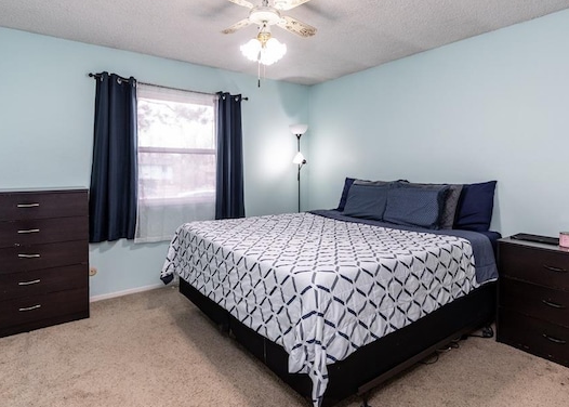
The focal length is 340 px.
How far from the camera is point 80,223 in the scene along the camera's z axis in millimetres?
2920

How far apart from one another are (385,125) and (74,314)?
3.60 m

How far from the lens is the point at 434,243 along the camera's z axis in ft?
7.58

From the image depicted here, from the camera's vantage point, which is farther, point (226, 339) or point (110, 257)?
point (110, 257)

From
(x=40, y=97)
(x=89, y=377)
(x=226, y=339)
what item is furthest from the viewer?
(x=40, y=97)

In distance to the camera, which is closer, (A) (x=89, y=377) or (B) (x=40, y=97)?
(A) (x=89, y=377)

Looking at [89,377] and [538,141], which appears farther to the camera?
[538,141]

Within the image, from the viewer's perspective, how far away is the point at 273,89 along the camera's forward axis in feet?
15.0

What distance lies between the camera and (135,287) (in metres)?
3.65

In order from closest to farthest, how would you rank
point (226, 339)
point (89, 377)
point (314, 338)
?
point (314, 338) < point (89, 377) < point (226, 339)

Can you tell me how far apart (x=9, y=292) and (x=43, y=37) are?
7.22ft

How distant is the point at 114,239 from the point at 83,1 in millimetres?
2068

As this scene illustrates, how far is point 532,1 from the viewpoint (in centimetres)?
242

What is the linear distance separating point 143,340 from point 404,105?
11.0ft

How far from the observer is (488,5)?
2.50 metres

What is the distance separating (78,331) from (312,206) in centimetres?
326

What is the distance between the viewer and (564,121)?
256 cm

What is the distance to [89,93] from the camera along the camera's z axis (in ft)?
10.9

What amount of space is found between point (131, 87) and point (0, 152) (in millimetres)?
1251

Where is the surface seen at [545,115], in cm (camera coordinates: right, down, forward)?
(204, -69, 266)

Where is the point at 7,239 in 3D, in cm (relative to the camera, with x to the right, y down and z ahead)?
(-210, 27, 263)

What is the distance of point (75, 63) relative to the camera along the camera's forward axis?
10.6 ft

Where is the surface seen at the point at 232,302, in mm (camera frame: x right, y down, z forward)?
(-324, 616, 2148)
